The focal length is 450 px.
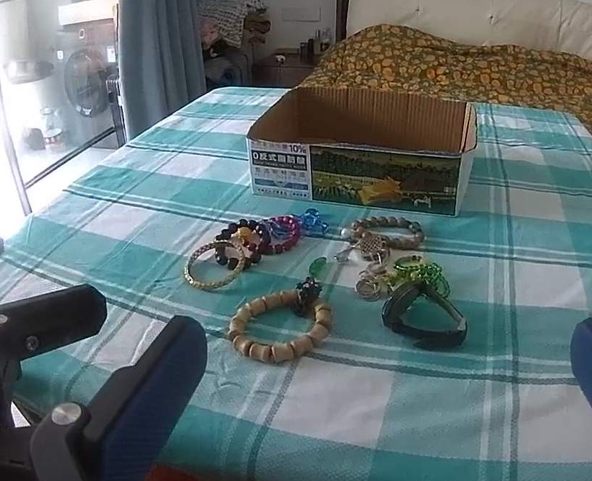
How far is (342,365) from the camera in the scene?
357 mm

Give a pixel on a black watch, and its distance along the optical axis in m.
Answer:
(424, 314), 0.395 m

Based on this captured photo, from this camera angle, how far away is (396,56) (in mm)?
2160

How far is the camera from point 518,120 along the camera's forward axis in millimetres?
824

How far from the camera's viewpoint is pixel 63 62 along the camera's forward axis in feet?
8.36

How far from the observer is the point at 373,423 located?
0.31 metres

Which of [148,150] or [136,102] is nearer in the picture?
[148,150]

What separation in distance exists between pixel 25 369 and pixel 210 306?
0.20 m

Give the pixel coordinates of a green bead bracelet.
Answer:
(424, 271)

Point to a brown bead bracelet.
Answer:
(388, 233)

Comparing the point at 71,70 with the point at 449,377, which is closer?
the point at 449,377

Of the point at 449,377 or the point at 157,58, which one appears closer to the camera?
the point at 449,377

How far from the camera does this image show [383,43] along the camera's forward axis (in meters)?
2.20

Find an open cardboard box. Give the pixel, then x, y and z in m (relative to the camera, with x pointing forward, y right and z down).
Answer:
[362,150], at (0.517, 0.078, -0.107)

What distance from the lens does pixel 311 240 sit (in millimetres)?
511

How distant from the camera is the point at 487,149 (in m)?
0.70

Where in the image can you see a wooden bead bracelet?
[280,325]

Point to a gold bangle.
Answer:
[213,266]

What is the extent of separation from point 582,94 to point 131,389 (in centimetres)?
244.3

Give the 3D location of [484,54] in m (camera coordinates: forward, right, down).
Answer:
(2.101, 0.993, -0.998)

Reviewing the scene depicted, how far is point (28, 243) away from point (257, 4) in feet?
8.30

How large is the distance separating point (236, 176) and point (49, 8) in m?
2.95

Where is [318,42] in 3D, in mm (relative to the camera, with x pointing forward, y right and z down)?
(2697, 113, -1273)
